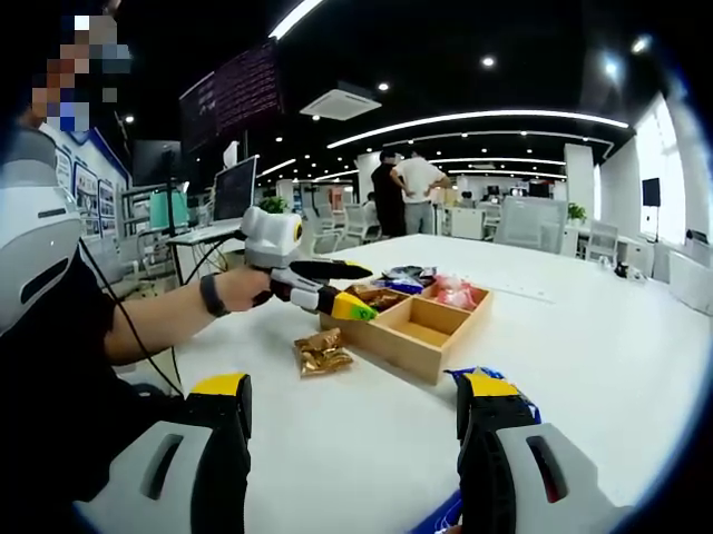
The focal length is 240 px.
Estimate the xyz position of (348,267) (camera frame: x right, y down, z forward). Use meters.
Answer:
(-0.011, -0.006, 0.362)

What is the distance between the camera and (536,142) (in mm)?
3868

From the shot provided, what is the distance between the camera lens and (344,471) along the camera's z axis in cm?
13.4

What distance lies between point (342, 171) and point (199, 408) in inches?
226.33

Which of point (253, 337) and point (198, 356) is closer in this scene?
point (198, 356)

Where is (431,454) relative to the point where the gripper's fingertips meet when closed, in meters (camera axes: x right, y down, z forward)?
(0.052, 0.096, 0.014)

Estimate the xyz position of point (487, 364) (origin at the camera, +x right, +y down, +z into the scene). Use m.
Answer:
(0.165, 0.116, 0.243)

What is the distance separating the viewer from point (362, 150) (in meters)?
5.232

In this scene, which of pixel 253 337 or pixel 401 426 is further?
pixel 253 337

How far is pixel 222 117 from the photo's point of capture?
25.89 inches

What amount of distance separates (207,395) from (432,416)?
0.638 ft

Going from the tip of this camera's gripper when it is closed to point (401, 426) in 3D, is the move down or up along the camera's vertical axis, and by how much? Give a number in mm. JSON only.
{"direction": "down", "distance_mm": 87}

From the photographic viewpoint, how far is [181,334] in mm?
275

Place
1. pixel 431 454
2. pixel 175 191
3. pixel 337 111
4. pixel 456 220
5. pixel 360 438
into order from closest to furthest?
pixel 431 454 < pixel 360 438 < pixel 175 191 < pixel 337 111 < pixel 456 220

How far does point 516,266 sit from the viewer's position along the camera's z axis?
0.615 metres

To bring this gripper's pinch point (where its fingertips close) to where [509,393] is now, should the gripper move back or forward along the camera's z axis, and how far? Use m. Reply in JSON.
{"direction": "back", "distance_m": 0.053}

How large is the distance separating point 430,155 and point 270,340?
20.455 feet

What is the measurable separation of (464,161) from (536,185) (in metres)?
2.090

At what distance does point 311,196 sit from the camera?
5347 mm

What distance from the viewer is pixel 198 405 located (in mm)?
65

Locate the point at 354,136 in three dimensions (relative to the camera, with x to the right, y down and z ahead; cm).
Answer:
(-0.4, -302.3, 463.7)

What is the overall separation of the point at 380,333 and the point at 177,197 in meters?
1.792

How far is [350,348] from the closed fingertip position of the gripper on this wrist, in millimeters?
187

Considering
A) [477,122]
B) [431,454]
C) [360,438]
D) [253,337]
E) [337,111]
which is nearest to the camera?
[431,454]

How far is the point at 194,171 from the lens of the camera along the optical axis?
56.88 inches

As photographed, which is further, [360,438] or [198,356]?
[198,356]

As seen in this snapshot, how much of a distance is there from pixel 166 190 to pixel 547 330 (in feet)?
6.577
